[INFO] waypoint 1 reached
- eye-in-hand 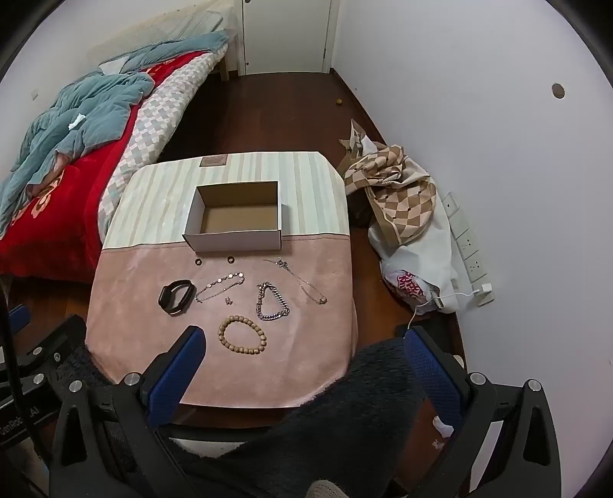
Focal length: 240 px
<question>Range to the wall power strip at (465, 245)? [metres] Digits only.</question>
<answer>0.719</answer>
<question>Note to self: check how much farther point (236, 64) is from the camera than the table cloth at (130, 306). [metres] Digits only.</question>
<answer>1.276</answer>
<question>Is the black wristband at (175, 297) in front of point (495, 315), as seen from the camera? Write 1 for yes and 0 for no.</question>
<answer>1</answer>
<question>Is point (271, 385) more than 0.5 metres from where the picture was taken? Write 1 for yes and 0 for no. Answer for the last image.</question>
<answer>0</answer>
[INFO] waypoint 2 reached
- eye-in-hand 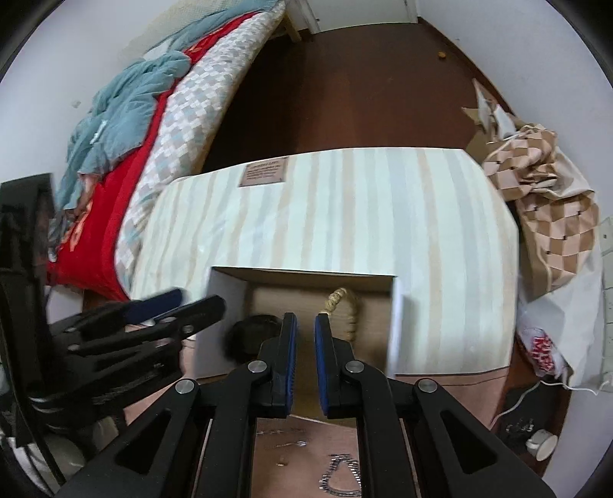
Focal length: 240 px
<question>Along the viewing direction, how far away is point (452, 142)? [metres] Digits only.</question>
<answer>0.698</answer>
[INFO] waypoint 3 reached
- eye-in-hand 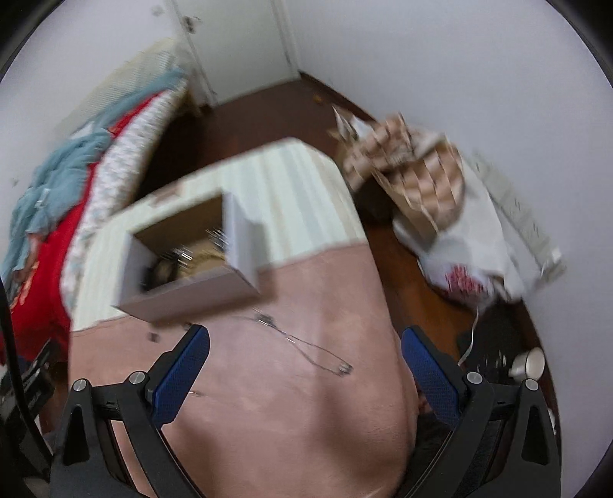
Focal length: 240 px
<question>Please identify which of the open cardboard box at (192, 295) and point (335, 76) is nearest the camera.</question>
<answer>open cardboard box at (192, 295)</answer>
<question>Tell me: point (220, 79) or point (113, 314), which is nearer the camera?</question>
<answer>point (113, 314)</answer>
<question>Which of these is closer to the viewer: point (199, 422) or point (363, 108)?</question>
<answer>point (199, 422)</answer>
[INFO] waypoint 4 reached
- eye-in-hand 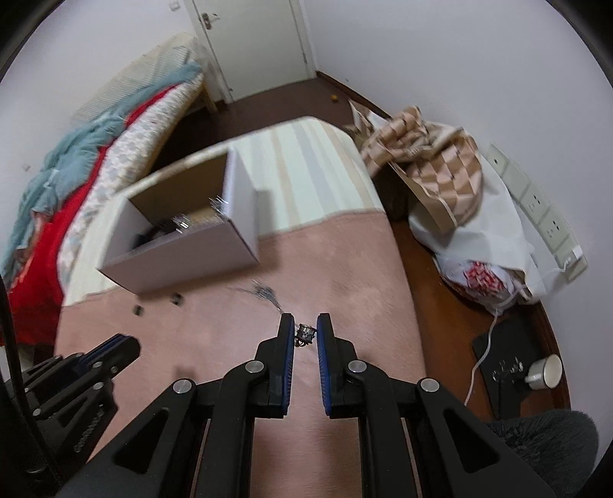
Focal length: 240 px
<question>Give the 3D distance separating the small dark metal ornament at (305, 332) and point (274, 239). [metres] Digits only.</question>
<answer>0.139</answer>
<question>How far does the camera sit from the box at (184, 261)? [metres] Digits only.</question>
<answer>0.207</answer>
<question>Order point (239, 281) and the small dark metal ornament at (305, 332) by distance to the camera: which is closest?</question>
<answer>small dark metal ornament at (305, 332)</answer>
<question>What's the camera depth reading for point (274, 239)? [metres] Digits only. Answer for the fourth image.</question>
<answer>0.246</answer>
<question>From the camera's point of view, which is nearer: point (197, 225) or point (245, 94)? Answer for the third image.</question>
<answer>point (197, 225)</answer>
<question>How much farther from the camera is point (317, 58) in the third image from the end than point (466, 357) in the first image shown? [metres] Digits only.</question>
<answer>0.419</answer>
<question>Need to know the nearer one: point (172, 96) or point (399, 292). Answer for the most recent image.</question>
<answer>point (399, 292)</answer>
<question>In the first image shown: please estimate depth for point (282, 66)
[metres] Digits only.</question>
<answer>1.763</answer>
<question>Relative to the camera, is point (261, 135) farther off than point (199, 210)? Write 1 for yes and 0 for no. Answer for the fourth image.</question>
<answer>1</answer>
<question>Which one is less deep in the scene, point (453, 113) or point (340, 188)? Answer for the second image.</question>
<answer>point (340, 188)</answer>
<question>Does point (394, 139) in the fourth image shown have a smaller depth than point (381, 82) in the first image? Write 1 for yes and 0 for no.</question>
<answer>1</answer>
